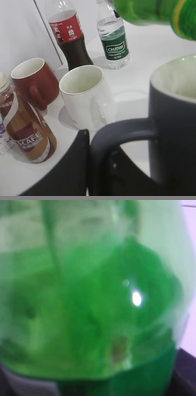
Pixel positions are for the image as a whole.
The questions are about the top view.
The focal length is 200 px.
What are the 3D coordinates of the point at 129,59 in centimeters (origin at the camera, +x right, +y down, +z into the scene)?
(7.9, -9.6, 50.2)

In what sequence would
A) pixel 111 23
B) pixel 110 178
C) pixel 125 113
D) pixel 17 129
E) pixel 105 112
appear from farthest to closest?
pixel 111 23
pixel 125 113
pixel 105 112
pixel 17 129
pixel 110 178

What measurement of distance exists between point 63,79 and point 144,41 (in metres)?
0.30

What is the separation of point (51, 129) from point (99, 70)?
0.15 m

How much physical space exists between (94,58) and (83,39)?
131 millimetres

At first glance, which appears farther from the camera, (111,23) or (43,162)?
(111,23)

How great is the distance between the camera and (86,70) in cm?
37.5

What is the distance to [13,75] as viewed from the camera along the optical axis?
431 millimetres

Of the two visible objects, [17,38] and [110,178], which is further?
[17,38]

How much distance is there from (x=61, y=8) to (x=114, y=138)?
1.202 feet

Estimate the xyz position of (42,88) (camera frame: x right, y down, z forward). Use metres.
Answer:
(-0.119, -0.021, 0.425)

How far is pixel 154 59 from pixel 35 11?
0.31 m

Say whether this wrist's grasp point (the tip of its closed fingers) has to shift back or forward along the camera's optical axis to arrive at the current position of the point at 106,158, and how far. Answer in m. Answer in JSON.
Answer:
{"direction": "back", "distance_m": 0.034}

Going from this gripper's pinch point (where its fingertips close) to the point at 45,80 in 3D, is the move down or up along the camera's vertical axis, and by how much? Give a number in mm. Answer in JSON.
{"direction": "up", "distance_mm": 65}

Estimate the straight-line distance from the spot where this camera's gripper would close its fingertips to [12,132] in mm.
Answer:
213

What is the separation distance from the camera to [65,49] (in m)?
0.43

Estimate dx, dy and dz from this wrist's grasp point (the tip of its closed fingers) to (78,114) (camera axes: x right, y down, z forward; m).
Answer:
(-0.031, 0.001, 0.221)

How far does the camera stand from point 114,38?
0.45 meters

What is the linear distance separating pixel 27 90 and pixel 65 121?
103 millimetres

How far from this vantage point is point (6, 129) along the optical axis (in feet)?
0.98

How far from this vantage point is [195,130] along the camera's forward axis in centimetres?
7.9

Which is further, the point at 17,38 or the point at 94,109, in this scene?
the point at 17,38

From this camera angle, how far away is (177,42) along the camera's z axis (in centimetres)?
50.8

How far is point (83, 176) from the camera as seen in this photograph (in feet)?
0.24

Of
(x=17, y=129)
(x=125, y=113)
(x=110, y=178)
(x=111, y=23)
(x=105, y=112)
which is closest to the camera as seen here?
(x=110, y=178)

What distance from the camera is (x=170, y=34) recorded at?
0.55 meters

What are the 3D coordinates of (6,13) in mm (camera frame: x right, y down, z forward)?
(-202, -186, 434)
